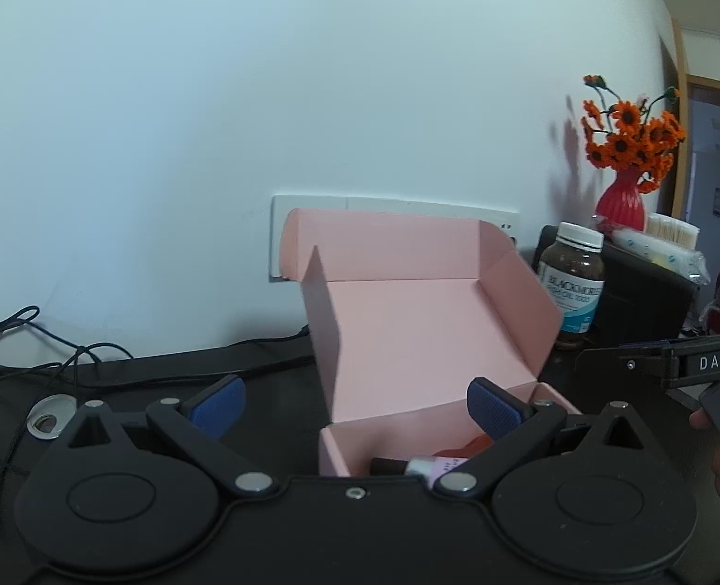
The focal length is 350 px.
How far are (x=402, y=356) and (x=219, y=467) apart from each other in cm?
17.9

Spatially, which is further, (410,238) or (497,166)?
(497,166)

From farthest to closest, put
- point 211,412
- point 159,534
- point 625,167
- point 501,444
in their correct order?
point 625,167, point 211,412, point 501,444, point 159,534

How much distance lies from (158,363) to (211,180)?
0.19 meters

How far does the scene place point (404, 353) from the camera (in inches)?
9.23

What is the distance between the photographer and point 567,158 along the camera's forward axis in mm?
593

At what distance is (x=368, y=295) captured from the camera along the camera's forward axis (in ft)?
0.87

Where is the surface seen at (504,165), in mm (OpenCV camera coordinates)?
(233, -206, 506)

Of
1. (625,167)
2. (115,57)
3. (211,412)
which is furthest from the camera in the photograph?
(625,167)

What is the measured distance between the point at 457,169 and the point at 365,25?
0.24 m

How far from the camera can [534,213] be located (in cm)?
58.2

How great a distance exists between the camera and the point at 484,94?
44.3cm

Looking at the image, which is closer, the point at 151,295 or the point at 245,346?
the point at 151,295

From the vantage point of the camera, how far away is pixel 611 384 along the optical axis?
347mm

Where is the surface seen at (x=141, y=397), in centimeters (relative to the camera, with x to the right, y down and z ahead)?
(-19.2, 9.2, 25.4)

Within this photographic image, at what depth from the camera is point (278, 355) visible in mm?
354

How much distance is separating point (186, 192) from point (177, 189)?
1.0 centimetres

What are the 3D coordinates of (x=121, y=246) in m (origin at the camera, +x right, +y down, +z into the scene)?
(-0.235, -0.046, 0.286)

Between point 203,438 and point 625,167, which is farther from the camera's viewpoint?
point 625,167

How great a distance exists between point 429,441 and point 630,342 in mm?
405

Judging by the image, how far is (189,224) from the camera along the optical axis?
31.6 centimetres

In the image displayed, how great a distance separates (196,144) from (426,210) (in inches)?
11.58

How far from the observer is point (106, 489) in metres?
0.05
